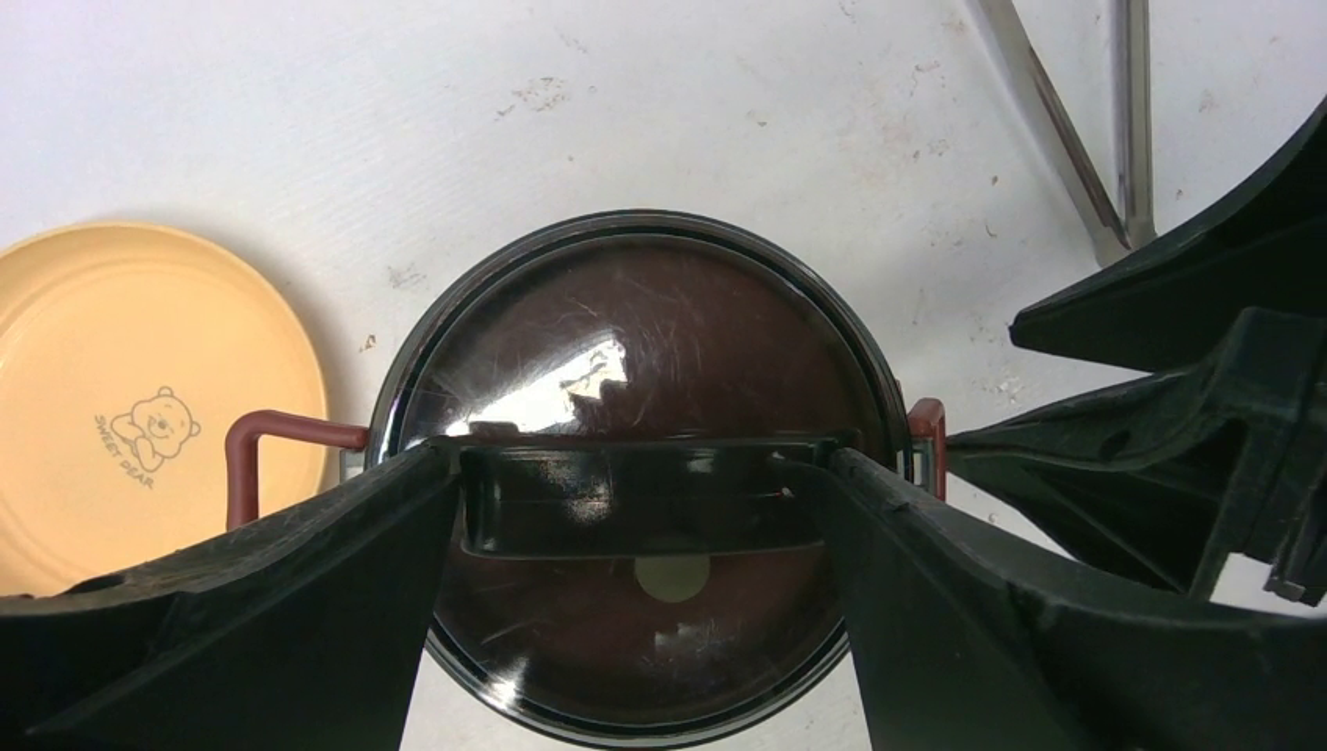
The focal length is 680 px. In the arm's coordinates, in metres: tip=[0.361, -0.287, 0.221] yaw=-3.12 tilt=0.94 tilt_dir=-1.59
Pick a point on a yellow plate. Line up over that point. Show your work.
Yellow plate: at (154, 340)
Going straight down, the gripper lands at: (636, 460)
Offset right in the picture ~ -0.243 m
Offset up in the picture ~ 0.045 m
Picture right, in the arm's axes = (cos(yaw), sin(yaw)) = (cos(-3.12), sin(-3.12)) = (-1.000, -0.022)
Picture up, in the arm's axes = (-sin(yaw), cos(yaw)) = (0.022, -1.000)
Move = offset right * picture right + offset up * picture up = -0.243 * (-1.000, -0.022) + 0.045 * (0.022, -1.000) = (0.244, -0.040) m
Target = tip + move = (0.361, -0.287) + (0.244, -0.040) = (0.605, -0.327) m
Distance to move = sqrt(0.244**2 + (-0.040)**2) = 0.247 m
Lined up before the move (within 0.02 m)? 0.247 >= 0.02, so no
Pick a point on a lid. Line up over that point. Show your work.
Lid: at (642, 327)
Going straight down, the gripper lands at: (636, 460)
Offset right in the picture ~ 0.002 m
Offset up in the picture ~ 0.032 m
Picture right, in the arm's axes = (cos(yaw), sin(yaw)) = (cos(-3.12), sin(-3.12)) = (-1.000, -0.022)
Picture up, in the arm's axes = (-sin(yaw), cos(yaw)) = (0.022, -1.000)
Move = offset right * picture right + offset up * picture up = 0.002 * (-1.000, -0.022) + 0.032 * (0.022, -1.000) = (-0.001, -0.032) m
Target = tip + move = (0.361, -0.287) + (-0.001, -0.032) = (0.360, -0.319) m
Distance to move = sqrt((-0.001)**2 + (-0.032)**2) = 0.032 m
Lined up before the move (within 0.02 m)? 0.032 >= 0.02, so no
